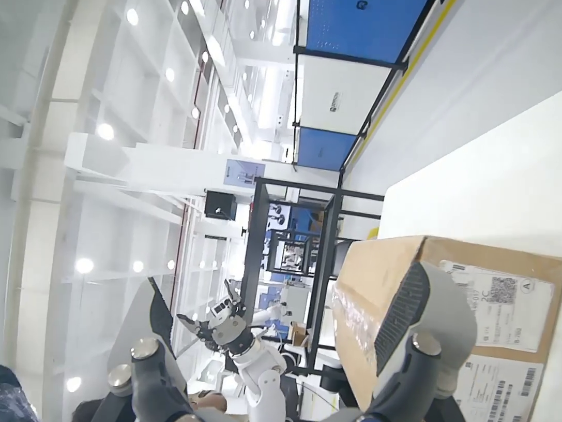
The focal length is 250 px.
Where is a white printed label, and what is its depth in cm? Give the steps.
Pixel: (510, 305)
Endpoints: (482, 345), (498, 272)
Size in the image = √((498 - 482)² + (345 - 272)²) = 75 px
True size ≈ 7.8 cm
Depth = focal length · true size / size in the image = 250 · 7.8 / 75 = 26.0 cm
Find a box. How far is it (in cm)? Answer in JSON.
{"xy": [523, 286], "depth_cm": 25.2}
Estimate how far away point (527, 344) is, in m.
0.250
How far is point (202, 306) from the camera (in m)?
6.058
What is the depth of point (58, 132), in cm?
308.8
